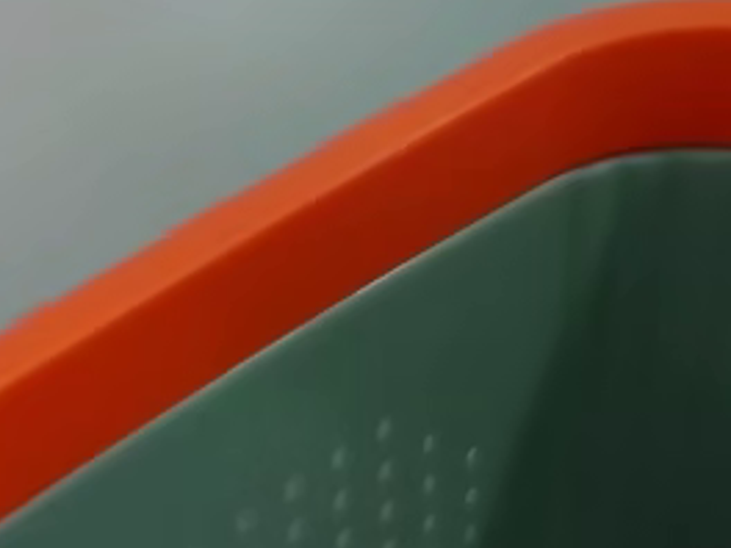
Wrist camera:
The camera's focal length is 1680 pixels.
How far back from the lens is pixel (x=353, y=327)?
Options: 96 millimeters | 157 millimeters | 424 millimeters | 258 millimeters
258 millimeters
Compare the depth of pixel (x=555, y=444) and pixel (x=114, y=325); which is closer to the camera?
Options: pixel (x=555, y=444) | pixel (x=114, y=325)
pixel (x=114, y=325)
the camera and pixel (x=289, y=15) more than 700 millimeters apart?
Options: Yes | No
No
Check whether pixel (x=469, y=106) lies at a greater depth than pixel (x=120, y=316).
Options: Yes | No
Yes
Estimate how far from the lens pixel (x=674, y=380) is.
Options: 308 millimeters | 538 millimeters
308 millimeters
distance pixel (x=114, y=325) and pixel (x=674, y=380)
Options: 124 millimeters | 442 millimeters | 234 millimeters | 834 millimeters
124 millimeters
